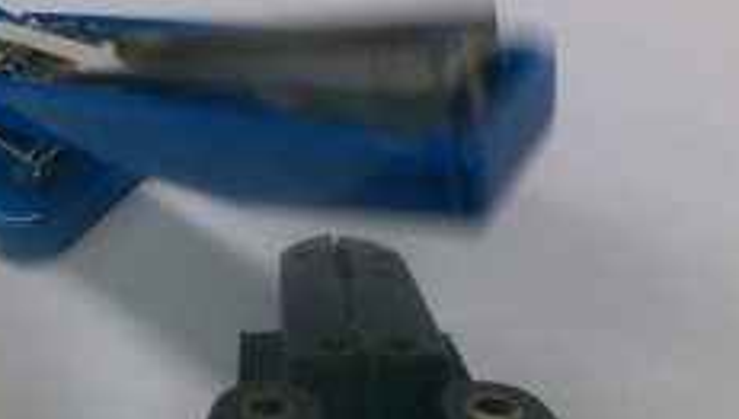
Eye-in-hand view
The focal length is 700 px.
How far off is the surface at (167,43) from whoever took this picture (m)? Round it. 0.09
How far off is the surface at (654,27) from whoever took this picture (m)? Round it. 0.21
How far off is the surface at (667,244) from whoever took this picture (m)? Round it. 0.16
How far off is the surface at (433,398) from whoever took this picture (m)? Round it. 0.08
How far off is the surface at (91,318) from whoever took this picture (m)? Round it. 0.13
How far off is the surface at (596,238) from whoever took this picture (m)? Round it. 0.16
